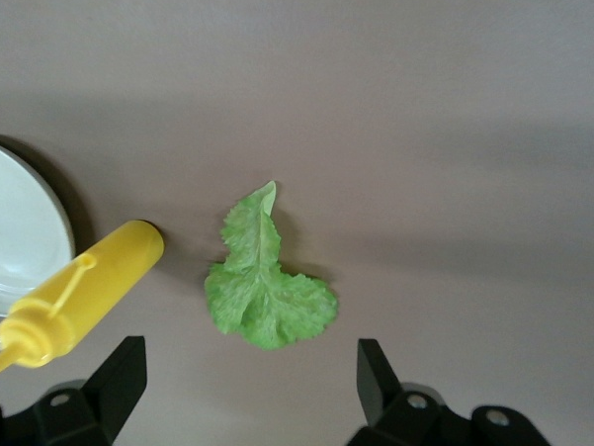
In the image, the sideways direction away from the yellow squeeze bottle for the gripper is right.
the depth move for the yellow squeeze bottle to reach the plate seen at (17, 238), relative to the camera, is farther
Horizontal side of the fingertips where the plate seen at (17, 238) appears: left
